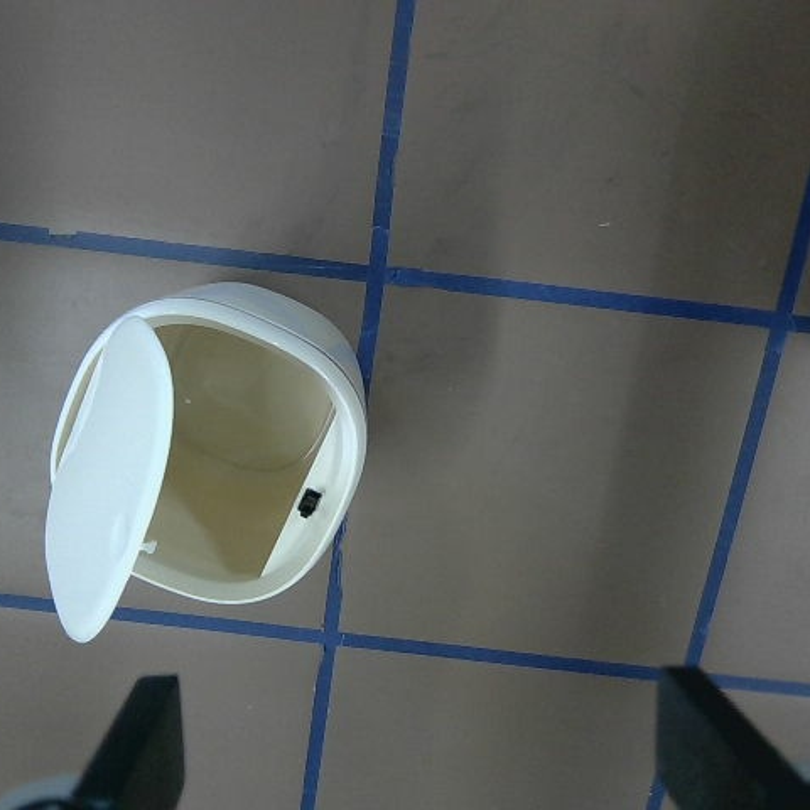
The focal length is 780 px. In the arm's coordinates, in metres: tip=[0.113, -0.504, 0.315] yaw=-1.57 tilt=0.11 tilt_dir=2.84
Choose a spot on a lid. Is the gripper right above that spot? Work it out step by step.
Lid: at (107, 485)
Going straight down, the gripper lands at: (394, 398)
Error right in the picture ≈ -0.109 m
Error up in the picture ≈ 0.004 m
Picture right, in the arm's axes = (cos(yaw), sin(yaw)) = (cos(-1.57), sin(-1.57)) = (0.001, -1.000)
Picture up, in the arm's axes = (-sin(yaw), cos(yaw)) = (1.000, 0.001)
Move = error right * picture right + error up * picture up = -0.109 * (0.001, -1.000) + 0.004 * (1.000, 0.001) = (0.004, 0.109) m
Goal = tip + move = (0.113, -0.504) + (0.004, 0.109) = (0.117, -0.395) m
Distance to move = sqrt(0.004^2 + 0.109^2) = 0.109 m
Lined up (within 0.02 m)? 0.109 >= 0.02, so no
